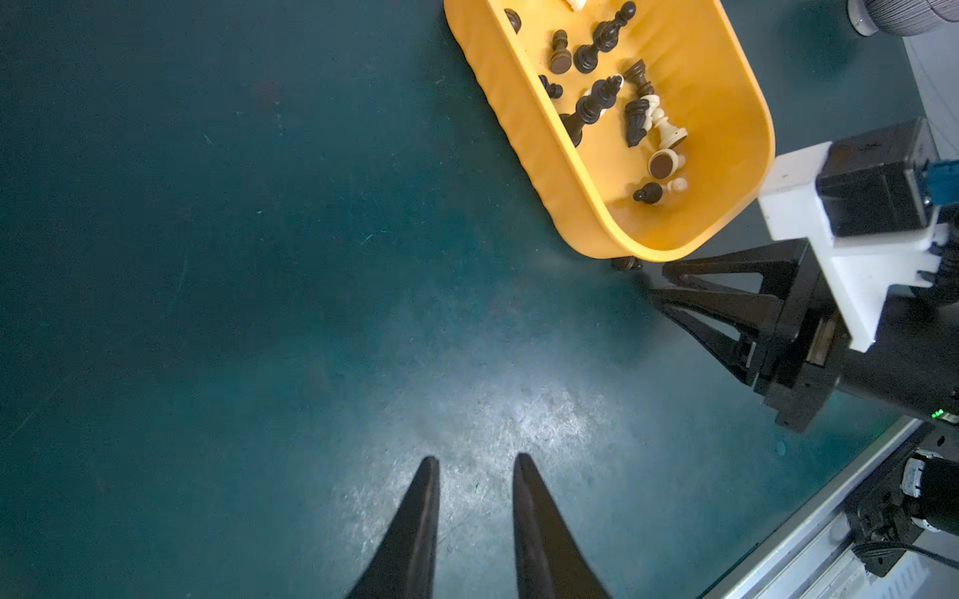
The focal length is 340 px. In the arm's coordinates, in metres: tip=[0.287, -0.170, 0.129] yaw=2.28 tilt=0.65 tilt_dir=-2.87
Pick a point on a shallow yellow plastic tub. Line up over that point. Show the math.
Shallow yellow plastic tub: at (677, 34)
Spot straight below the gripper: (416, 402)
Error right in the image ≈ 0.180 m
Error up in the image ≈ 0.244 m
Image right, in the arm's axes = (cos(yaw), sin(yaw)) = (cos(2.28), sin(2.28)) = (-0.651, 0.759)
Image up, in the arm's axes = (-sin(yaw), cos(yaw)) = (-0.759, -0.651)
Move = error right × image right + error up × image up = 0.180 × (-0.651, 0.759) + 0.244 × (-0.759, -0.651) = (-0.302, -0.022) m
Goal = tip + move = (0.287, -0.170) + (-0.302, -0.022) = (-0.015, -0.192) m
Length of the move = √((-0.302)² + (-0.022)²) = 0.303 m
Lined up before the move (within 0.02 m)? 0.303 ≥ 0.02, so no
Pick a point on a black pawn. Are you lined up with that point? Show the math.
Black pawn: at (607, 30)
Spot straight below the gripper: (416, 402)
Error right in the image ≈ 0.133 m
Error up in the image ≈ 0.249 m
Image right, in the arm's axes = (cos(yaw), sin(yaw)) = (cos(2.28), sin(2.28)) = (-0.651, 0.759)
Image up, in the arm's axes = (-sin(yaw), cos(yaw)) = (-0.759, -0.651)
Move = error right × image right + error up × image up = 0.133 × (-0.651, 0.759) + 0.249 × (-0.759, -0.651) = (-0.276, -0.061) m
Goal = tip + move = (0.287, -0.170) + (-0.276, -0.061) = (0.011, -0.231) m
Length of the move = √((-0.276)² + (-0.061)²) = 0.283 m
Lined up (within 0.02 m)? 0.283 ≥ 0.02, so no
